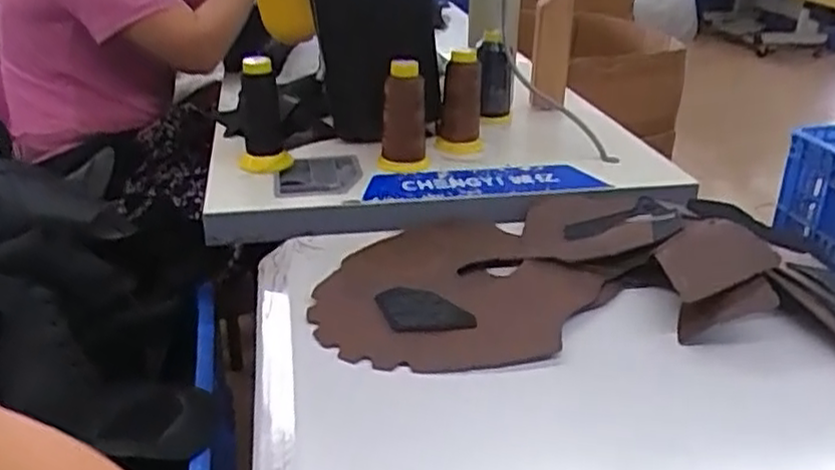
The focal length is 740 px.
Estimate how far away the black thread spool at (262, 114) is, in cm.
80.0
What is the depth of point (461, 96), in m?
0.85
